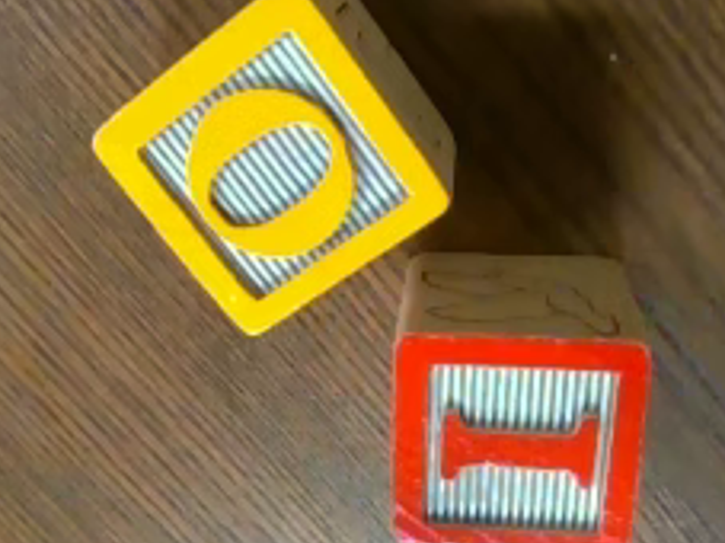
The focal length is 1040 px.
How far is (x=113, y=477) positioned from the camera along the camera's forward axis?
0.555 feet

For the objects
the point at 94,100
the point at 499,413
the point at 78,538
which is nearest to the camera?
the point at 499,413

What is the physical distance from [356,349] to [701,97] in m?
0.059

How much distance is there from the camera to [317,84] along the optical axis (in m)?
0.115

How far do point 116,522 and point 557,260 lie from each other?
0.086 m

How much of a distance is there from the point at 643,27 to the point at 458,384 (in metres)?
0.053

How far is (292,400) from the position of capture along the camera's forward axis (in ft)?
0.528

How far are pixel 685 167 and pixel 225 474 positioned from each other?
8.4cm

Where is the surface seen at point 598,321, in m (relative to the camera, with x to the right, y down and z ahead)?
(0.028, 0.006, 0.127)

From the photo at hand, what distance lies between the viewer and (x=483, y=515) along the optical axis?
0.130 meters

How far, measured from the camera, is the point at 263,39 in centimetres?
11.3

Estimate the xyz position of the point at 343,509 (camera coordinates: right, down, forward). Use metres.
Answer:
(-0.003, 0.039, 0.167)

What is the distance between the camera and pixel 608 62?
140 millimetres

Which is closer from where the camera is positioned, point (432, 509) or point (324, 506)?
point (432, 509)

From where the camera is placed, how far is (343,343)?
0.157 m

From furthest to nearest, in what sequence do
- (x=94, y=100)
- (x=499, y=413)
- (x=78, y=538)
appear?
(x=78, y=538) → (x=94, y=100) → (x=499, y=413)

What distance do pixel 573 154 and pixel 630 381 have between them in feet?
0.119

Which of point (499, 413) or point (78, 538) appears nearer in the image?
point (499, 413)

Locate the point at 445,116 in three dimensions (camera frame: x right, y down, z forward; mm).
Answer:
(11, -21, 144)

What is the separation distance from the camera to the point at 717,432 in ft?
0.510

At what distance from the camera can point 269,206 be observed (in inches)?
4.69
